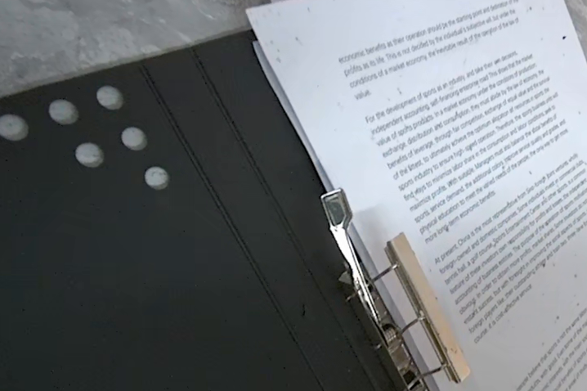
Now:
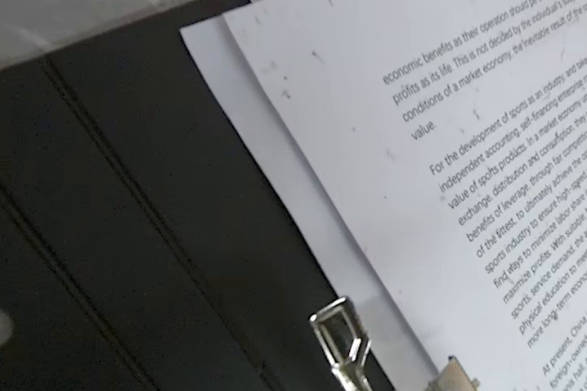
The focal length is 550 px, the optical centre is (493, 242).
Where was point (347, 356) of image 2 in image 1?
[339, 224]
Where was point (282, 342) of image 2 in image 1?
[300, 218]
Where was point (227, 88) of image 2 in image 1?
[279, 74]
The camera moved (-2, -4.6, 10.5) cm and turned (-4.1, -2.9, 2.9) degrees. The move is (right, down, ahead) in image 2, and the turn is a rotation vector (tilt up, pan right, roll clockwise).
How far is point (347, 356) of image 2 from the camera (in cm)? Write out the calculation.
Same point in image 1: (339, 224)
Lens distortion: small, but non-square pixels can throw off triangulation
Depth by eye ≈ 14.3 cm
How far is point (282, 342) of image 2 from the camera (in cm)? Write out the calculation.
Same point in image 1: (300, 218)
Lens distortion: small, but non-square pixels can throw off triangulation
Depth by eye ≈ 13.7 cm
